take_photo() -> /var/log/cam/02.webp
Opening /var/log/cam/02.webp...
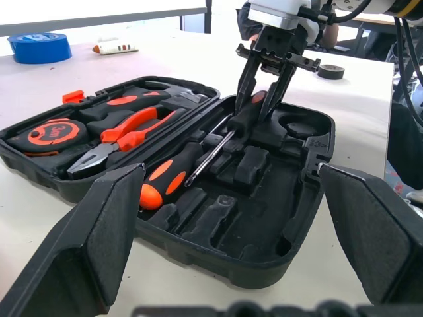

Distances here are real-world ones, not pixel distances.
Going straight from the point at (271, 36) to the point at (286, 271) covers 22 centimetres.
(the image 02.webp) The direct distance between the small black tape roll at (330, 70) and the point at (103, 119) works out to 45 centimetres.
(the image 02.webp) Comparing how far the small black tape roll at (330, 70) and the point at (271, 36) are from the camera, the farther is the small black tape roll at (330, 70).
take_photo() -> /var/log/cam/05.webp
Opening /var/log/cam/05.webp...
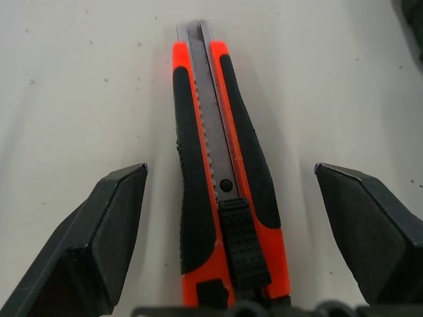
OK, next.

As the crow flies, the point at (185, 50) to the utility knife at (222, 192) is 7 centimetres.
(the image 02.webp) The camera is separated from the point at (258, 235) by 18 centimetres.
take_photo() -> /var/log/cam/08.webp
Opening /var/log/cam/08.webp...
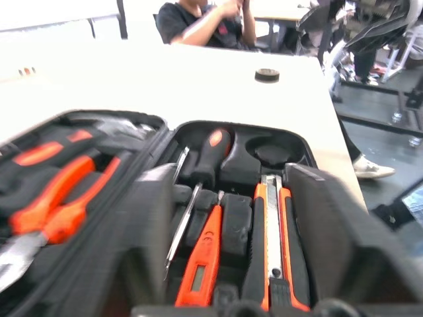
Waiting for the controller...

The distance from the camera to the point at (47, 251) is 15 centimetres.
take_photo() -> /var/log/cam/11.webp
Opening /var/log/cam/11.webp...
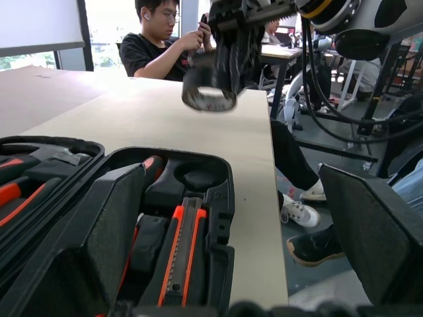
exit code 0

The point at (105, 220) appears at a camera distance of 7 centimetres.
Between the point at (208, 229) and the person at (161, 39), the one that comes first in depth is the point at (208, 229).
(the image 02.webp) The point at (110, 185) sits 7 centimetres from the camera.
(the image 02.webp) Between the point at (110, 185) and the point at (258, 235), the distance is 13 centimetres.
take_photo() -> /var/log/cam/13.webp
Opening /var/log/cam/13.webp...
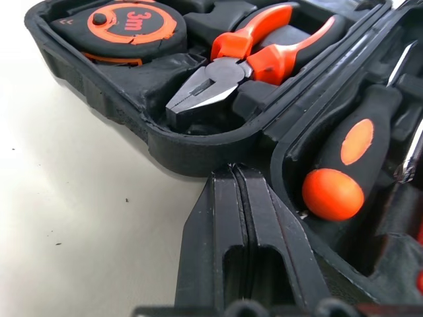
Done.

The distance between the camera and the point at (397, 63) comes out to 14 centimetres.
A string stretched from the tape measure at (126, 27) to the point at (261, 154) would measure 9 centimetres.
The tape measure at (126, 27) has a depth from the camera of 12 centimetres.
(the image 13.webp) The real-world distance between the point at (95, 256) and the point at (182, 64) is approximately 9 centimetres.
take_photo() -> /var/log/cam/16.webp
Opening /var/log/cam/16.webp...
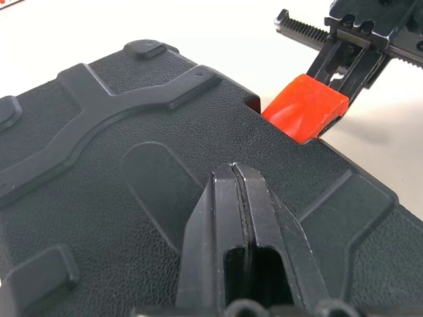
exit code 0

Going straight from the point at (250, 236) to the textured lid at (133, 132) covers 9 centimetres.
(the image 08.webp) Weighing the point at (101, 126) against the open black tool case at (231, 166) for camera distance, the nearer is the open black tool case at (231, 166).
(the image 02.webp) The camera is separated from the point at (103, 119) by 29 centimetres.
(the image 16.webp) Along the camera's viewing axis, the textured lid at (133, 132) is 13 centimetres out.
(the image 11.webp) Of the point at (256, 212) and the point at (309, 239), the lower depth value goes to the point at (256, 212).
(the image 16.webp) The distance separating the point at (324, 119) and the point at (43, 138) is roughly 14 centimetres.
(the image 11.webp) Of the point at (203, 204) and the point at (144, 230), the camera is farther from the point at (203, 204).
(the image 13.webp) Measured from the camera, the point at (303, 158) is 10 centimetres away.
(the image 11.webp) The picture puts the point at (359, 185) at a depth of 8 centimetres.
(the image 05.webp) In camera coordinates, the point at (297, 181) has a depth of 12 centimetres.
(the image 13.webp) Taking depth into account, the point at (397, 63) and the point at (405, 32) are 4 centimetres apart.
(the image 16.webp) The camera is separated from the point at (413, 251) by 9 centimetres.
